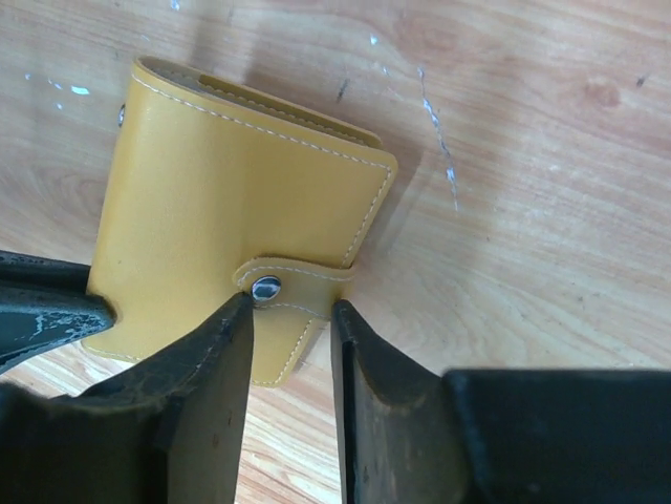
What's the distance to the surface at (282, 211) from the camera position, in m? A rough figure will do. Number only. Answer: 0.13
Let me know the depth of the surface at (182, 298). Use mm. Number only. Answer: 144
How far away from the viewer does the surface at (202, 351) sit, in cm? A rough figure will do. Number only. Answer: 9
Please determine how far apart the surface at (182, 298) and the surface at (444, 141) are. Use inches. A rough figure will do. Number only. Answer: 4
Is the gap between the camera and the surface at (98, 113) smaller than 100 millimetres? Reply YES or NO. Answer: NO
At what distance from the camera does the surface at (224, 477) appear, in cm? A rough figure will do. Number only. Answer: 10
